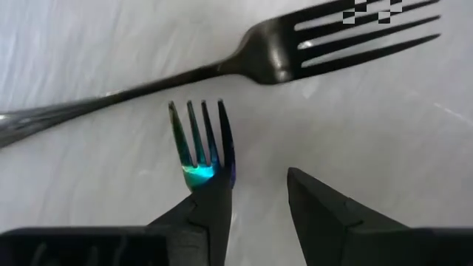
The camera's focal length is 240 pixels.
Prompt: Considering only down and up in the image, which one brings the gripper closer to the grey fork located at column 268, row 58?
Response: up

Prompt: Assuming the gripper does not move, does the shiny blue-teal fork located at column 201, row 170 need to slide leftward to line up with it?
Response: no

Prompt: The grey fork located at column 268, row 58 won't move. To reach it, does the shiny blue-teal fork located at column 201, row 170 go up or down in the image?
Response: up

